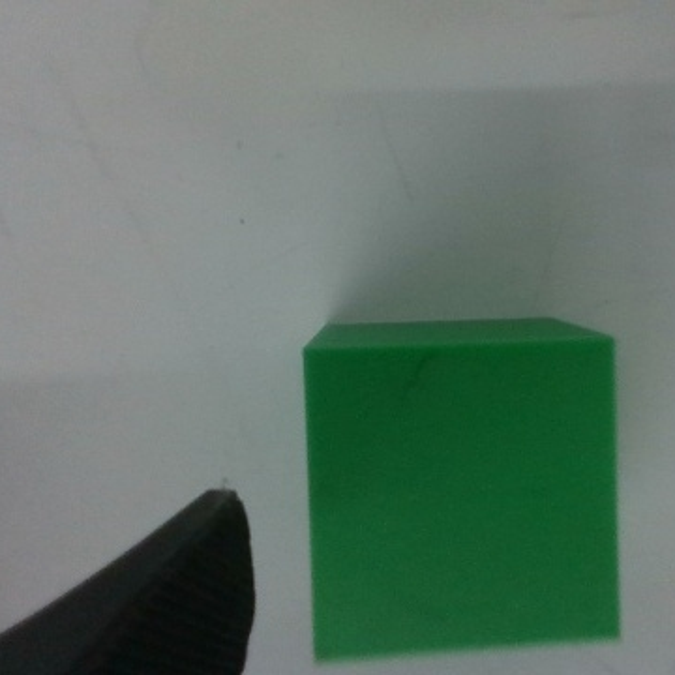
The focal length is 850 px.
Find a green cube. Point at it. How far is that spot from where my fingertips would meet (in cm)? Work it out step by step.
Where the fingertips would meet: at (508, 562), depth ≈ 11.9 cm
Green cube: at (464, 405), depth ≈ 13.7 cm
Forward = object depth - fingertip depth = 13.7 - 11.9 = 1.8 cm
Right of the fingertips ≈ -0.6 cm
Down from the fingertips ≈ -2.0 cm
Total distance = √(forward² + right² + down²) = √(1.8² + (-0.6)² + (-2.0)²) = 2.8 cm
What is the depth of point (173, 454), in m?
0.174
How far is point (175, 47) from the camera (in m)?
0.166
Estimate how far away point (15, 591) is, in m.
0.174
